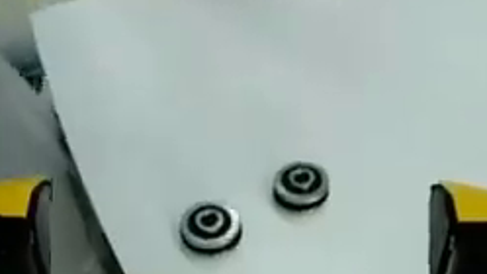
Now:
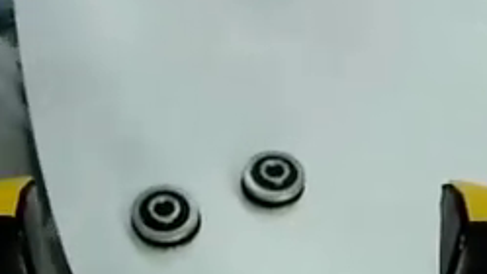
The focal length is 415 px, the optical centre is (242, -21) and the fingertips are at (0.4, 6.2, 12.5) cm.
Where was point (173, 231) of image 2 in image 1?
[219, 239]
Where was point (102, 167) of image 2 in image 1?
[146, 186]
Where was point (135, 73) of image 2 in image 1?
[163, 105]
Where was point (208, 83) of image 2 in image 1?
[231, 108]
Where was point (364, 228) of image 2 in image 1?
[387, 219]
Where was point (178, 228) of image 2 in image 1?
[223, 236]
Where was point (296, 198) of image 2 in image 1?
[323, 200]
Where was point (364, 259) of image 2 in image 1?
[390, 246]
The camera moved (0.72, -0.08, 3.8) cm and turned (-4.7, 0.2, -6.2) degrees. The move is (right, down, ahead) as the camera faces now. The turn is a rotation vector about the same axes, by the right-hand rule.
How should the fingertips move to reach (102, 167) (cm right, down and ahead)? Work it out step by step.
Match in image 1: (146, 186)
Lens distortion: too large to triangulate
Estimated depth ≈ 26.7 cm
Right of the camera ≈ -10.2 cm
Down from the camera ≈ 13.6 cm
From the fingertips = (right, down, depth) - fingertips = (-10.2, 13.6, 26.7) - (0.4, 6.2, 12.5) = (-10.6, 7.4, 14.2) cm
Between the fingers? no
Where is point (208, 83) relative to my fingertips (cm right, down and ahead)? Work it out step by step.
Match in image 1: (231, 108)
Lens distortion: too large to triangulate
Estimated depth ≈ 35.9 cm
Right of the camera ≈ -3.1 cm
Down from the camera ≈ 9.1 cm
From the fingertips = (right, down, depth) - fingertips = (-3.1, 9.1, 35.9) - (0.4, 6.2, 12.5) = (-3.5, 2.9, 23.4) cm
Between the fingers? no
